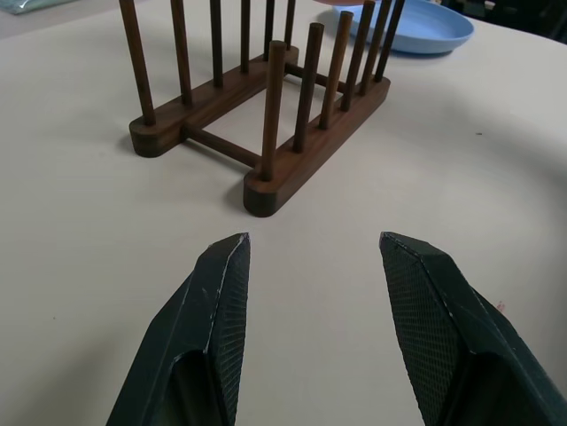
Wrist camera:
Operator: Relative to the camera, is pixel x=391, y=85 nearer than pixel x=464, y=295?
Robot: No.
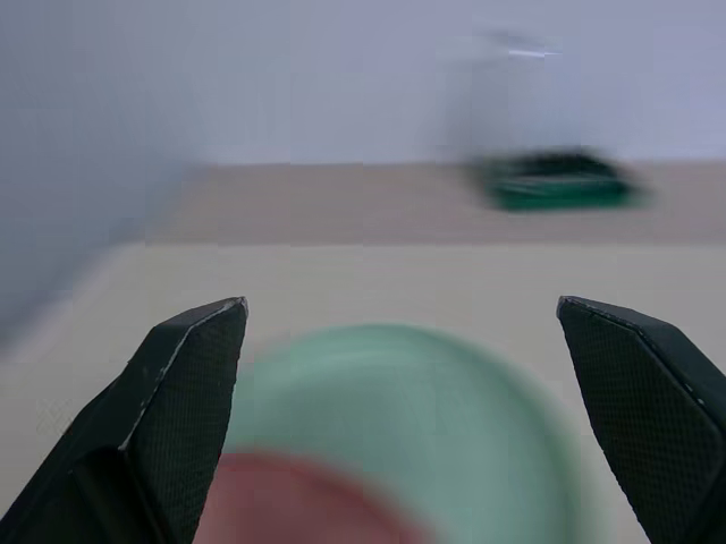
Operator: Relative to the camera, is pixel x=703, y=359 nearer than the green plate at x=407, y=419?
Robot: Yes.
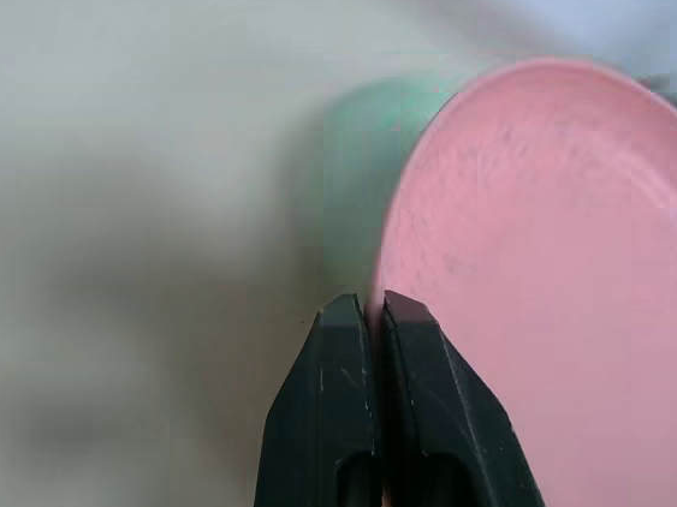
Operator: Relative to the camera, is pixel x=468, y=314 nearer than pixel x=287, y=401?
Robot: No.
